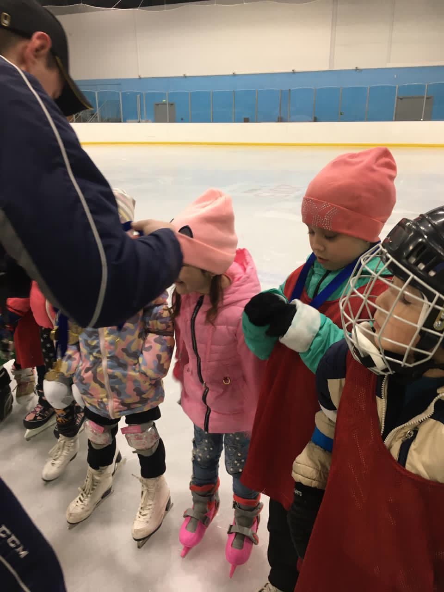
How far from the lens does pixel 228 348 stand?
1140 millimetres

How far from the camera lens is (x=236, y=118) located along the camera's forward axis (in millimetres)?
13398

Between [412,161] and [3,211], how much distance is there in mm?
8635

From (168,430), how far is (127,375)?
61 centimetres

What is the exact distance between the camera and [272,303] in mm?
894

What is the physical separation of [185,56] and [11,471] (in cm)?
1560

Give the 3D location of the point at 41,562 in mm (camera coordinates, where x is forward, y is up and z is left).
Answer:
(701, -399, 271)

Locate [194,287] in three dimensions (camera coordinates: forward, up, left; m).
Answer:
(1.12, 0.02, 0.06)

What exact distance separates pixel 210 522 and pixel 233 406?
1.37 ft

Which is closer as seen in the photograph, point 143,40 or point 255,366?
point 255,366

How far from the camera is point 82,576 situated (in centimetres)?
123

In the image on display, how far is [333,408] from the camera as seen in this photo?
0.77 meters

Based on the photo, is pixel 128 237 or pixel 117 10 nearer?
pixel 128 237

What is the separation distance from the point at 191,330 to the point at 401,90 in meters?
12.4

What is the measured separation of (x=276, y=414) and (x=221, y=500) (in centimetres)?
60

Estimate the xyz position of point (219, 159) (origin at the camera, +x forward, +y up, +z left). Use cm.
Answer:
(882, 257, 4)

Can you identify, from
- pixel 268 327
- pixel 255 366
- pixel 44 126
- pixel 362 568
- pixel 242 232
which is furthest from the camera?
pixel 242 232

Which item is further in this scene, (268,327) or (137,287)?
(268,327)

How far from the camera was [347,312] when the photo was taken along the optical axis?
865mm

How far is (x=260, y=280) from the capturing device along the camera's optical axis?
2.93 m

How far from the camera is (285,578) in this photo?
3.45 feet

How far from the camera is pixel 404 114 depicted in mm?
11586

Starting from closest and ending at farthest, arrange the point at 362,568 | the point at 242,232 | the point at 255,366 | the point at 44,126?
the point at 44,126 < the point at 362,568 < the point at 255,366 < the point at 242,232
